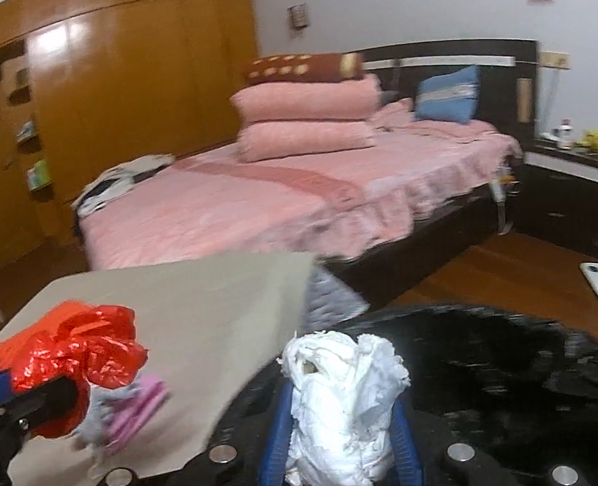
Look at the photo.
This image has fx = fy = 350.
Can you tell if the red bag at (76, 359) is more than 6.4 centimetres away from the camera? Yes.
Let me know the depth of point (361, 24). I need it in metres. 2.334
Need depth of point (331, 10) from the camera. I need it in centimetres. 249.2
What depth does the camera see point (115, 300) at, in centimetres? 50.6
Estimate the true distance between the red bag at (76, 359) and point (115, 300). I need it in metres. 0.407
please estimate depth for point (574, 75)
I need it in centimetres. 127.7
